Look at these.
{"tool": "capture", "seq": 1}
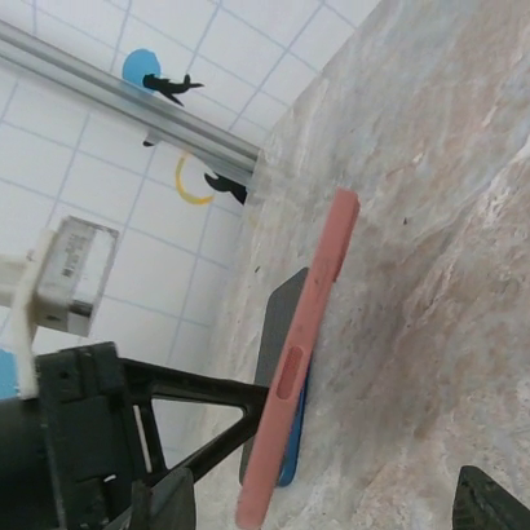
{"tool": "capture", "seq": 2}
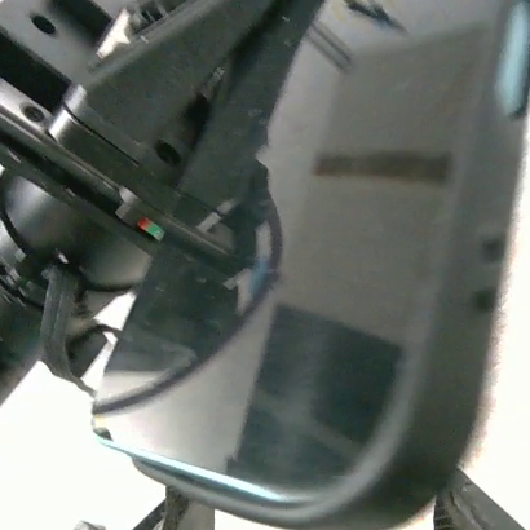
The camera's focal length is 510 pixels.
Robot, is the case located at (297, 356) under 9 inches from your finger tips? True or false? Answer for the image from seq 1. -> true
